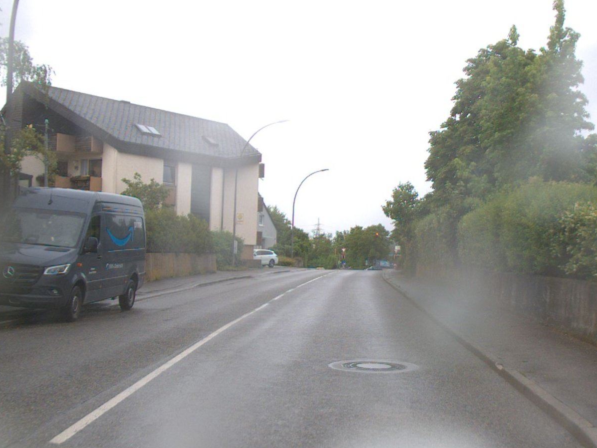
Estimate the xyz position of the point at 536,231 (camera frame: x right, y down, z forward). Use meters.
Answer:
(4.38, 0.12, 14.68)

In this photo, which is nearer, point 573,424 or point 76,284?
point 573,424

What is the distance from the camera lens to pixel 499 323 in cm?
1467

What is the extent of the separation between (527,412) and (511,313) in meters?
9.98

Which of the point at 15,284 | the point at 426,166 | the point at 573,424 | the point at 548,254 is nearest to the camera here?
the point at 573,424

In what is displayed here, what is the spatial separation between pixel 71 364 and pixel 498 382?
5363mm

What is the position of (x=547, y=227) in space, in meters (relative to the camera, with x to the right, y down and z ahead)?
(4.42, 0.06, 14.08)

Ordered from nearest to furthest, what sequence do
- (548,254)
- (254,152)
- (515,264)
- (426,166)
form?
(548,254), (515,264), (426,166), (254,152)

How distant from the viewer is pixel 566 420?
267 inches

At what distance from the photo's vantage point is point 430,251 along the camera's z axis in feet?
113

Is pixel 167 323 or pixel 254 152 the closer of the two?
pixel 167 323

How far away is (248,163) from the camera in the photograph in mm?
64454

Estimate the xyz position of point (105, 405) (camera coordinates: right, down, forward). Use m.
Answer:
(-1.83, 1.64, 7.81)

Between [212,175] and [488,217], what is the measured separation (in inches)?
1674

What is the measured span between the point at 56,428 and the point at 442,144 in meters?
38.2

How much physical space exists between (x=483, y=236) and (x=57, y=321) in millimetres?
10274

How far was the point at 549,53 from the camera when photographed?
21.6m

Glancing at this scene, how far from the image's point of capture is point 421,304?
66.4ft

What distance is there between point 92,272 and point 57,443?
1100 centimetres

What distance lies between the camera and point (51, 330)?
48.5ft

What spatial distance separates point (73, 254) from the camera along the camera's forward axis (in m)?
16.3

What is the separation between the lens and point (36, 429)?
22.3 ft
